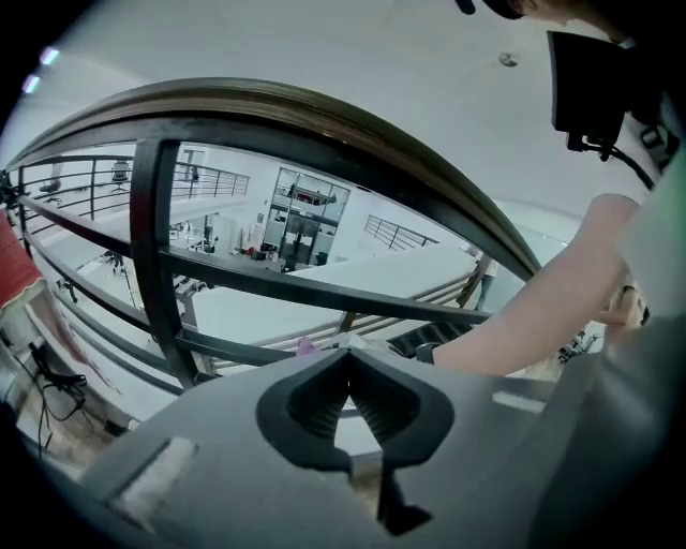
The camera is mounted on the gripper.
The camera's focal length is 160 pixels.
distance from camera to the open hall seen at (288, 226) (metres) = 7.27
